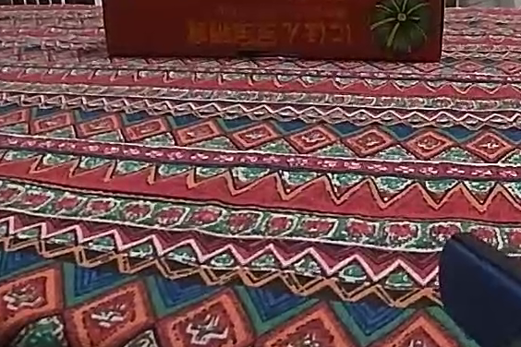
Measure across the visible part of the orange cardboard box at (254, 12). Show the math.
Real size ≈ 31.9 cm
Edge pixels: (103, 12), (442, 12)
Size in pixels = 442 − 103 = 339 px
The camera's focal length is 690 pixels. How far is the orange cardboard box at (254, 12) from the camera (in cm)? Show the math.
Depth = focal length × real size / size in pixels = 690 × 31.9 / 339 = 64.9 cm
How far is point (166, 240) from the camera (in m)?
0.29
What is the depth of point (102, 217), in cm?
31.3
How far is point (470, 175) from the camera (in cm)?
34.1
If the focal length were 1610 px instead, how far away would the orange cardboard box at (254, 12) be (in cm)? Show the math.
Depth = focal length × real size / size in pixels = 1610 × 31.9 / 339 = 151.5 cm
